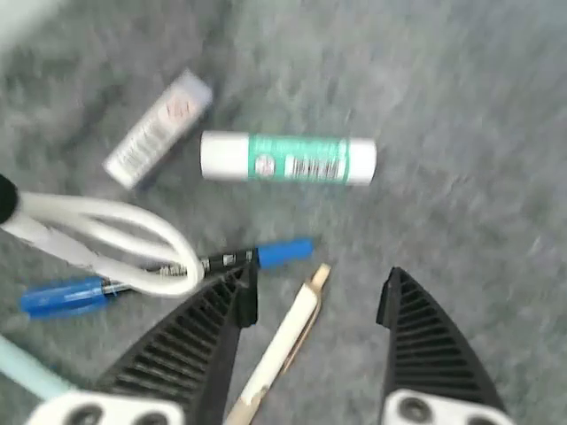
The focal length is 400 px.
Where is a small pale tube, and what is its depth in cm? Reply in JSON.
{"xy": [157, 129], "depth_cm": 19.3}
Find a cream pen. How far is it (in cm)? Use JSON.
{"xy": [278, 350], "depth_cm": 19.6}
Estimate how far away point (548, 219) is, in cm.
20.9
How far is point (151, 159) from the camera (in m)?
0.19
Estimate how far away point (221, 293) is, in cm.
11.8
